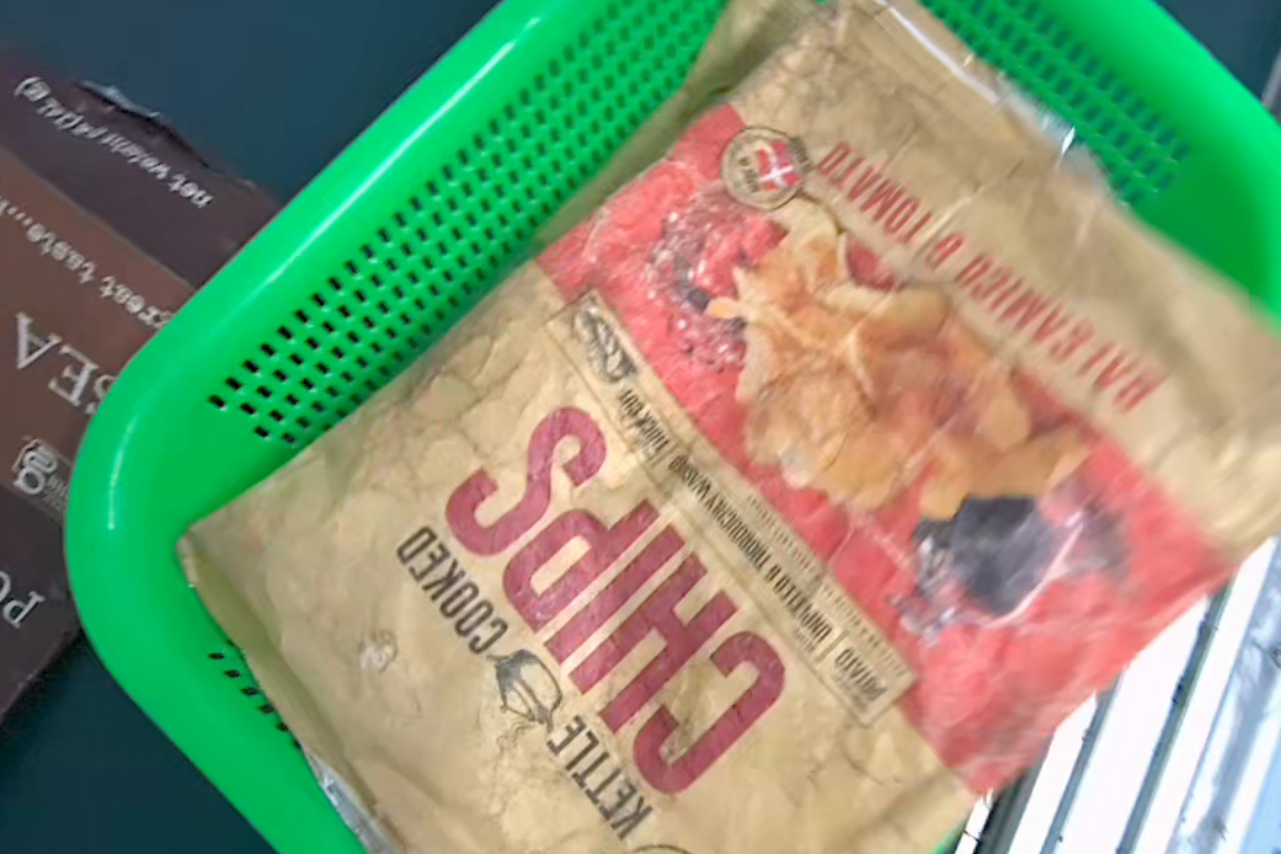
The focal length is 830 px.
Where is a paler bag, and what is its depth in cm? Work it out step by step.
Position in the image: (795, 491)
Edges: (482, 304), (971, 803)
Apparent span = √((971 - 482)² + (803 - 304)²) = 699 px
True span ≈ 20.4 cm
Depth = focal length × true span / apparent span = 830 × 20.4 / 699 = 24.2 cm
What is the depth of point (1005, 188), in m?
0.254
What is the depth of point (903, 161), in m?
0.261
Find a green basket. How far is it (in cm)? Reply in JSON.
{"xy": [417, 214], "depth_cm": 27.3}
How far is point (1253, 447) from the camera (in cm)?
23.1
